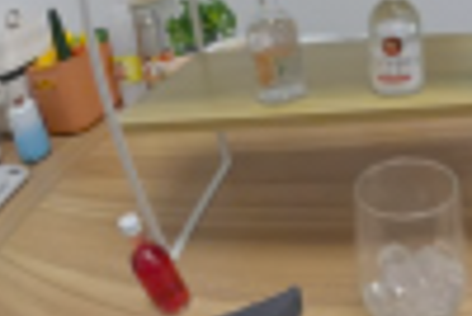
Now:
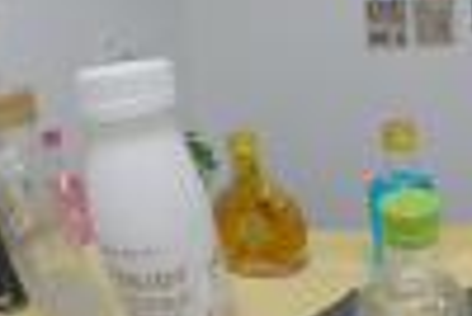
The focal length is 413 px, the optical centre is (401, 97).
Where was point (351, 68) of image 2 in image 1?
out of view
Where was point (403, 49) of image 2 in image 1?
out of view
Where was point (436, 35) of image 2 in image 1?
out of view
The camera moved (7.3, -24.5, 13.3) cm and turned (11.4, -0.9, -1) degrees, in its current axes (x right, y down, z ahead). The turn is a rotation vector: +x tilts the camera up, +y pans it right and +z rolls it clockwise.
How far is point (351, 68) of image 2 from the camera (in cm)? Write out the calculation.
Match in image 1: out of view, so can't triangulate
Depth: about 194.9 cm
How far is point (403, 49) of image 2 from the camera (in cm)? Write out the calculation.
Match in image 1: out of view, so can't triangulate
Depth: about 193.1 cm
